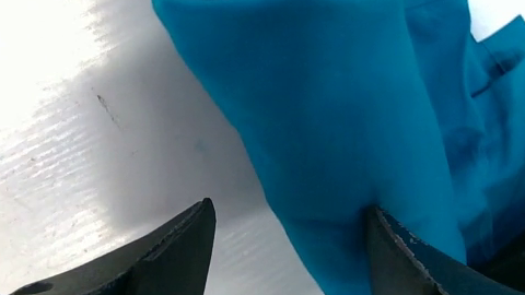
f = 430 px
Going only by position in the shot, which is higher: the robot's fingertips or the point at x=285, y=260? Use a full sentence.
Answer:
The robot's fingertips are higher in the shot.
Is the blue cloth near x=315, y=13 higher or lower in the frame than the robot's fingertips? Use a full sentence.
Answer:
The blue cloth near x=315, y=13 is higher in the frame.
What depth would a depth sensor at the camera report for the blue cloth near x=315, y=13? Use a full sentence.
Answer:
The blue cloth appears at a camera distance of 12 cm.
